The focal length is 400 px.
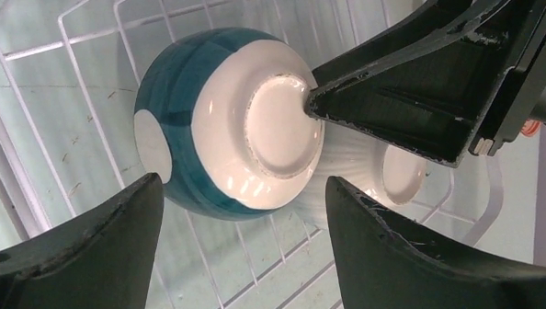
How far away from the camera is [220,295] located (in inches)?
11.58

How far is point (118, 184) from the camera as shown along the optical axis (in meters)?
0.238

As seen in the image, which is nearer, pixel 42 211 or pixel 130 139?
pixel 42 211

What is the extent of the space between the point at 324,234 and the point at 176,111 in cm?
22.2

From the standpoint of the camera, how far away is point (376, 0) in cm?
39.3

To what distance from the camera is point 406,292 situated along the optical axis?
76mm

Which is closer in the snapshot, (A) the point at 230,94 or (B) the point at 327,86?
(A) the point at 230,94

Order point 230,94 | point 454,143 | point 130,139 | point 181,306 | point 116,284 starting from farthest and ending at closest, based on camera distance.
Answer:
point 181,306, point 130,139, point 454,143, point 230,94, point 116,284

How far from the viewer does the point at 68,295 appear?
2.82 inches

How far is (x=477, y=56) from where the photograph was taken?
0.194 m

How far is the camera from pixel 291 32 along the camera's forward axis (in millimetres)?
323

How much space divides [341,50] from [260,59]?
19.1cm

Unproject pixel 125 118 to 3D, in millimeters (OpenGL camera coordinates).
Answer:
(-91, 23, -238)

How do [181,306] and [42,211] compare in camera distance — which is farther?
[181,306]

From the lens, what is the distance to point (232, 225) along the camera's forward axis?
0.297m

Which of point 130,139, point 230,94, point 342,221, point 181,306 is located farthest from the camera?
point 181,306

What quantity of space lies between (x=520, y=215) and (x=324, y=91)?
60.5 cm

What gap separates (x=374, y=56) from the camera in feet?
0.775

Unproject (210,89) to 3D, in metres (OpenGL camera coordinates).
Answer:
(-0.029, 0.030, -0.181)

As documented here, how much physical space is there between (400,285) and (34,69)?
0.210 metres

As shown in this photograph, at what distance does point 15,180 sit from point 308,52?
0.780 ft

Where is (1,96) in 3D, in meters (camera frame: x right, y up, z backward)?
(-0.142, 0.030, -0.194)

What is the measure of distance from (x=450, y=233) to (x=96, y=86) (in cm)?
46.3
